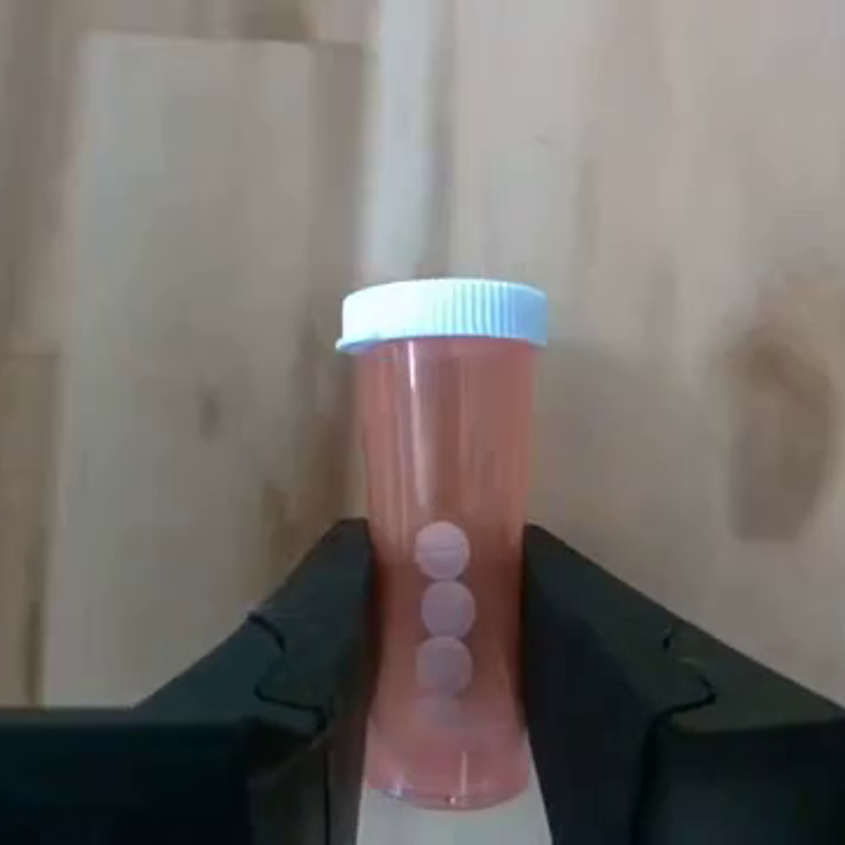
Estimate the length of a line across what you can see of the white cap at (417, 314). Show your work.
Real size ≈ 2.6 cm
Edges: (342, 317), (546, 309)
Size in pixels = √((546 − 342)² + (317 − 309)²) = 204 px
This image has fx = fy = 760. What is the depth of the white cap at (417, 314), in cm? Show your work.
Distance from the camera = focal length × real size ÷ size in pixels = 760 × 2.6 ÷ 204 = 9.7 cm
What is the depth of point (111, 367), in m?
0.112
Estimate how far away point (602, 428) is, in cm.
11.5
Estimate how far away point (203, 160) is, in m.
0.114
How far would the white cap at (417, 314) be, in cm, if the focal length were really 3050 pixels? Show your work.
Distance from the camera = focal length × real size ÷ size in pixels = 3050 × 2.6 ÷ 204 = 38.9 cm
